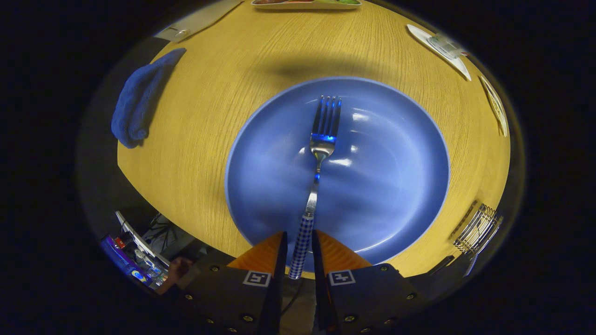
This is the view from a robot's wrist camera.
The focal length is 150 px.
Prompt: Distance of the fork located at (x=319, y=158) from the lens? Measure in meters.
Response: 0.116 meters.

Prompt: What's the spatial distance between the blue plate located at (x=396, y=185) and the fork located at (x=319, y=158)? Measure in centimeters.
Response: 7.8 centimeters.

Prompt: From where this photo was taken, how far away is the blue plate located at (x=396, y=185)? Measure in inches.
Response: 4.6 inches.

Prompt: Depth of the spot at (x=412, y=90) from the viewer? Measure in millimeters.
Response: 100 millimeters.

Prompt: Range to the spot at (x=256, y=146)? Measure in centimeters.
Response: 11.0 centimeters.

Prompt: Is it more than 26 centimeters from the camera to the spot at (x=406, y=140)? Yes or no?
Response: No.

